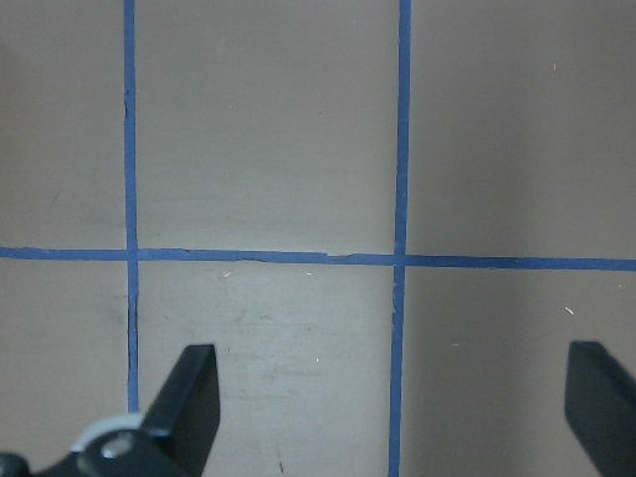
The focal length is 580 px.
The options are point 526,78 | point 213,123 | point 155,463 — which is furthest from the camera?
point 213,123

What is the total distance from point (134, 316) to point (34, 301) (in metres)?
0.10

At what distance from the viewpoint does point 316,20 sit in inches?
19.38

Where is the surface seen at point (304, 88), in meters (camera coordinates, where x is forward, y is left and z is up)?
(0.499, 0.011, 0.130)

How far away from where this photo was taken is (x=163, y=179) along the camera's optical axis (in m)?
0.52

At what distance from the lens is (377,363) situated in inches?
20.36

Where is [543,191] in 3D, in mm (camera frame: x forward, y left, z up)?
(485, -192, 40)

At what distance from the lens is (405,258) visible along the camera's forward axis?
505 mm

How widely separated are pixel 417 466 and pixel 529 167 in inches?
11.10

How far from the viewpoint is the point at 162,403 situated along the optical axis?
4.64 inches

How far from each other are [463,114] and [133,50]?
29.4cm

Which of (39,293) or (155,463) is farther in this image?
(39,293)

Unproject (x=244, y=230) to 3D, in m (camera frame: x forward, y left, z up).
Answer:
(0.519, 0.065, 0.007)

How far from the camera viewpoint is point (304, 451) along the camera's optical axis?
21.00 inches

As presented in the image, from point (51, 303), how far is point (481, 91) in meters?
0.43

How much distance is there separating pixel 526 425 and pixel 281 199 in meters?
0.29

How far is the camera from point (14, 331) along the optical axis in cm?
55.3

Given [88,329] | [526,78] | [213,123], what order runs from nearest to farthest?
[526,78] < [213,123] < [88,329]

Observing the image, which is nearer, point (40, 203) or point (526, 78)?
point (526, 78)

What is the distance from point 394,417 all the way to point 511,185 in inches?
9.01

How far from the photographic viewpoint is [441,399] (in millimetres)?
513

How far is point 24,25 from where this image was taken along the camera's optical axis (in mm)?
521

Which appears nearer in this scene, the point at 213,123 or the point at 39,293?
the point at 213,123
